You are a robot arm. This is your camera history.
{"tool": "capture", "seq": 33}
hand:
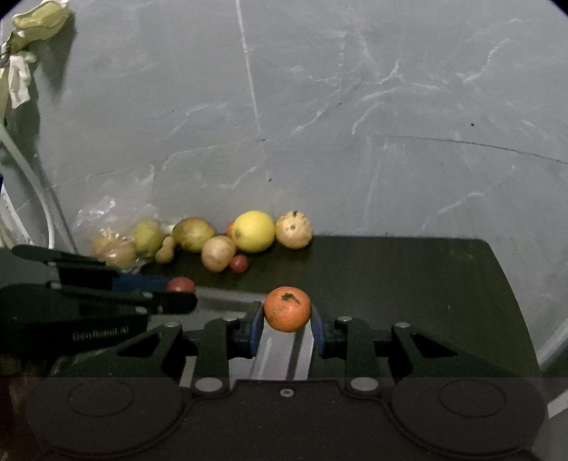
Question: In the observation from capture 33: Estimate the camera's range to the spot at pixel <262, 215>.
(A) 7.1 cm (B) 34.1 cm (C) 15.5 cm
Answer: B

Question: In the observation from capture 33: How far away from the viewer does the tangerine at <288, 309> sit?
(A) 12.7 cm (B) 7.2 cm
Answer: A

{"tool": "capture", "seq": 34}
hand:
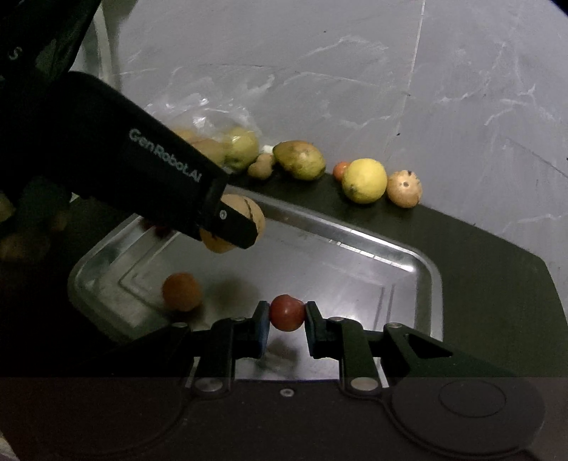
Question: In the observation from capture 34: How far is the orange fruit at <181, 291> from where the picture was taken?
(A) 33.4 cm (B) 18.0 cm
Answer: B

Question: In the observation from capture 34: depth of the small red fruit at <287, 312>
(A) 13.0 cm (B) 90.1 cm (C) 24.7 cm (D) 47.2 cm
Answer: A

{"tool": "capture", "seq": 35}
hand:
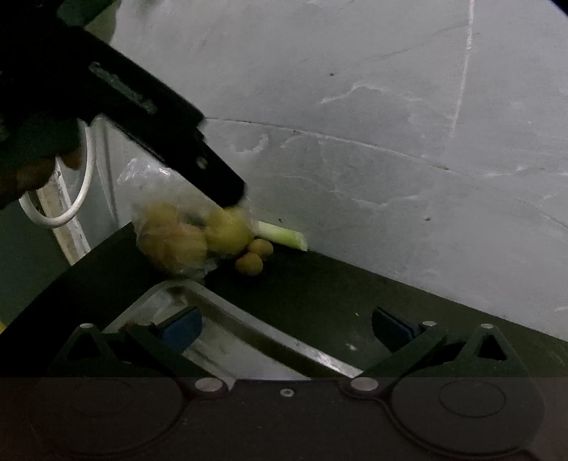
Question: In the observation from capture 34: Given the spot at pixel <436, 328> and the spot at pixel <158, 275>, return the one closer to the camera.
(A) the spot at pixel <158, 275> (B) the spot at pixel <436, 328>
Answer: B

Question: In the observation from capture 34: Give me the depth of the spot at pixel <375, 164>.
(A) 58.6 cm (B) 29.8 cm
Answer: B

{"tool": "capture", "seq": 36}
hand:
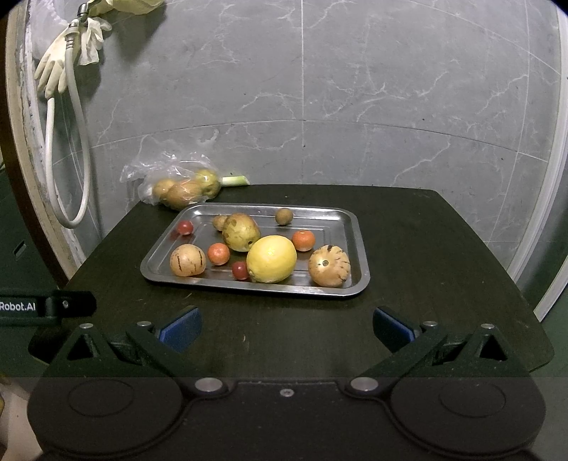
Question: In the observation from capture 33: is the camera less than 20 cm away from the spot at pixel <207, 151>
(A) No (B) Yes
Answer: A

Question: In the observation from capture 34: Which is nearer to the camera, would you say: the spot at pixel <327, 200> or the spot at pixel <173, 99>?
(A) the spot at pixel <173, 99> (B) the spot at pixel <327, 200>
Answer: B

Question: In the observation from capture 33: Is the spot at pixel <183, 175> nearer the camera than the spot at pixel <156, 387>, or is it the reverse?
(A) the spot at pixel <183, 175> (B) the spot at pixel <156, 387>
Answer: B

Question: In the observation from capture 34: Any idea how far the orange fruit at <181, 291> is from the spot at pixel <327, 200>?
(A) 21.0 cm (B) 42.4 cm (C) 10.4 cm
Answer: A

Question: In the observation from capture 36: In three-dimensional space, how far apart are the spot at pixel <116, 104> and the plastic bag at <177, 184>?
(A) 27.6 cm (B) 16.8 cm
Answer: A

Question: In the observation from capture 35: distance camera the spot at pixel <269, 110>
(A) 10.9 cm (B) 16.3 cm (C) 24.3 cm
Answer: C

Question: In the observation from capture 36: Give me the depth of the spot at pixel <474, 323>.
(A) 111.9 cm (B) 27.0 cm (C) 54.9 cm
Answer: B

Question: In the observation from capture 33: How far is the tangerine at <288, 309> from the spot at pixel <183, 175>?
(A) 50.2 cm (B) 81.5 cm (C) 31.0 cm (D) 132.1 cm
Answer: C

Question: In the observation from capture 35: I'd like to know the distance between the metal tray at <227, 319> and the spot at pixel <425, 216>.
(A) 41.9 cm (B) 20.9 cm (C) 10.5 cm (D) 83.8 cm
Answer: B

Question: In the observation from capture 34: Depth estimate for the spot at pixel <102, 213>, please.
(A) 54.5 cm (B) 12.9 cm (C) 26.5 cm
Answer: C

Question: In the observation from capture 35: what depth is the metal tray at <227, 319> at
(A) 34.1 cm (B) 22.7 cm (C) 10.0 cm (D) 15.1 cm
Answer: B

